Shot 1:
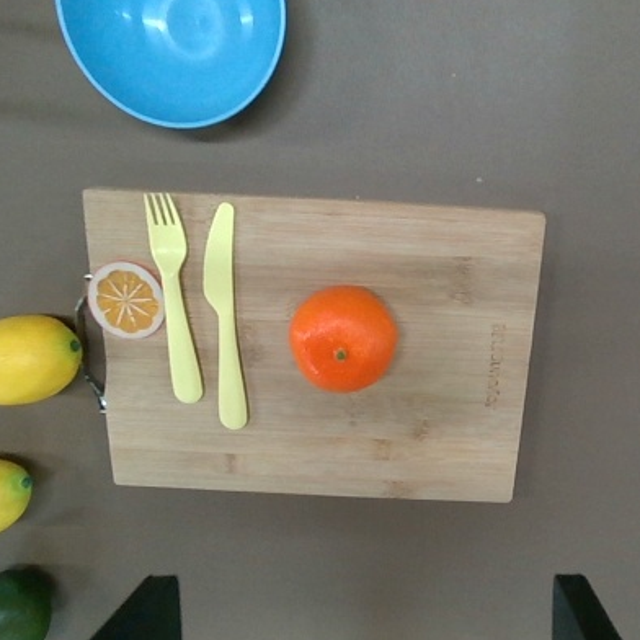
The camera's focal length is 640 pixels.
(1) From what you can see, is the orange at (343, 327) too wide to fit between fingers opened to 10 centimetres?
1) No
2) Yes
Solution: 1
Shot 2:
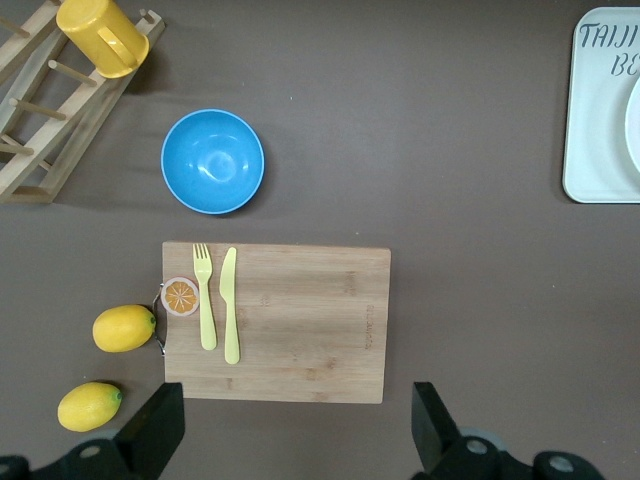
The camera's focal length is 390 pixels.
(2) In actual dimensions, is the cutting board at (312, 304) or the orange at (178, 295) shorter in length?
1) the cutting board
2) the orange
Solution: 2
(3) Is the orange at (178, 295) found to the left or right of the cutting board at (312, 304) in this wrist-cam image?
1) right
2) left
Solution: 2
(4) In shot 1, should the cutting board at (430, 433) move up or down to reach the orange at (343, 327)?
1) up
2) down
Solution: 1
